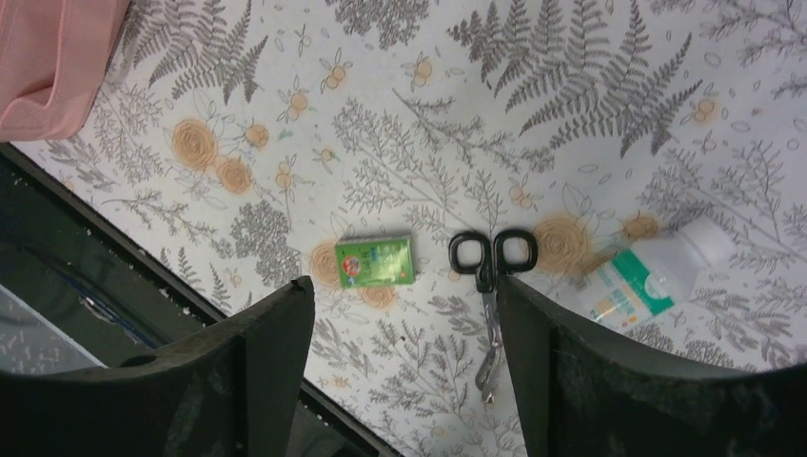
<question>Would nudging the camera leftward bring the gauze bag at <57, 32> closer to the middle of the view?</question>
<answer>yes</answer>
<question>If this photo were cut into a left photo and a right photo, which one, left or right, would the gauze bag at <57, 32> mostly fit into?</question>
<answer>left</answer>
